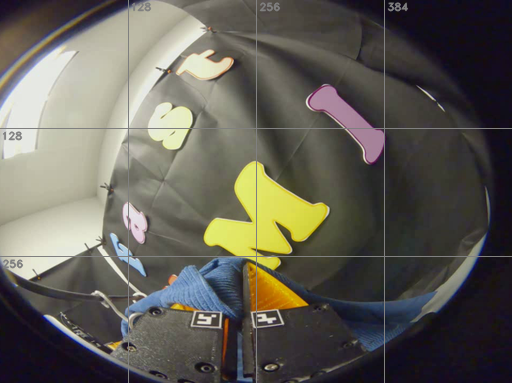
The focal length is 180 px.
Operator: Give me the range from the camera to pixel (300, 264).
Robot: ~50.3 cm.
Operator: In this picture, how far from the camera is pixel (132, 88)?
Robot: ~86.8 cm.
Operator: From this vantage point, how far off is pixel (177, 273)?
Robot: ~62.1 cm.
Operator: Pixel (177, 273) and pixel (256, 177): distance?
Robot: ~59.3 cm.
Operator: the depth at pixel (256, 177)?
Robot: ~50.3 cm.
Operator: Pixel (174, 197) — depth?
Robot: ~58.3 cm.
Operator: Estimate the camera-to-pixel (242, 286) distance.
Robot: ~10.0 cm.
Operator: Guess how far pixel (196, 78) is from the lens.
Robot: ~52.6 cm.
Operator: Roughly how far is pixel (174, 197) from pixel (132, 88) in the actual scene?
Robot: ~125.3 cm.
